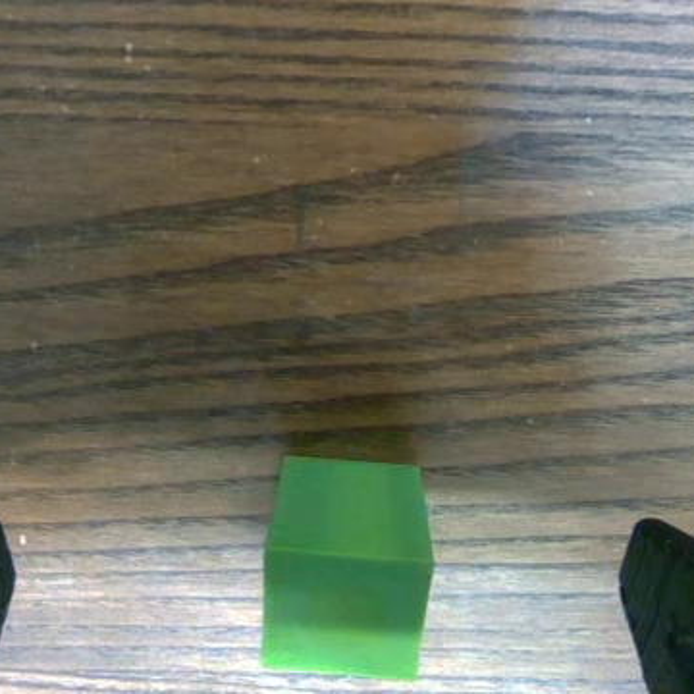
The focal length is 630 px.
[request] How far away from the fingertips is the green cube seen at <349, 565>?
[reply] 0.3in
